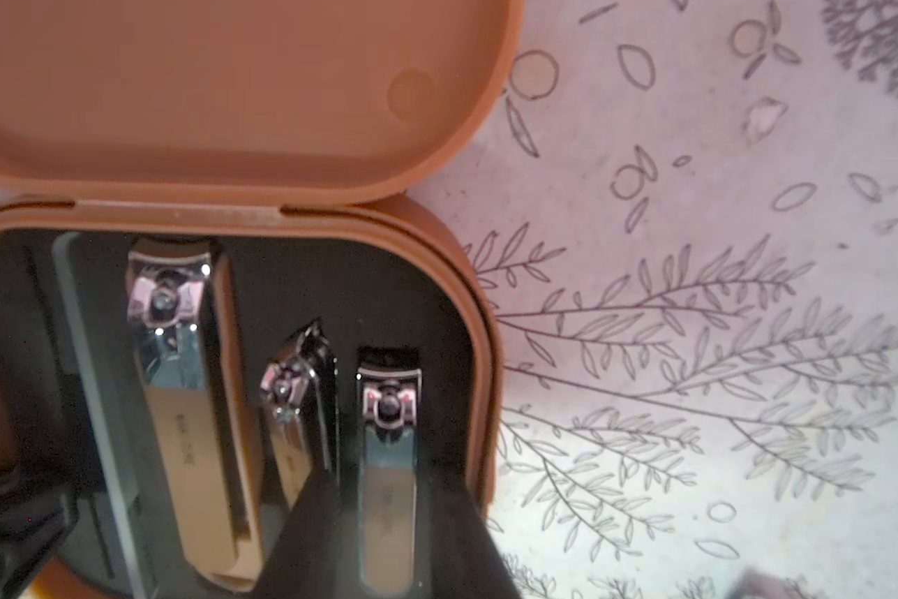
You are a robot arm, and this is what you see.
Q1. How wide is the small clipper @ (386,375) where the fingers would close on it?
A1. 12 millimetres

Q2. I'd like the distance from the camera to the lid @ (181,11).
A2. 79 millimetres

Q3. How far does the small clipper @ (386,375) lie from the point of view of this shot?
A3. 93 millimetres

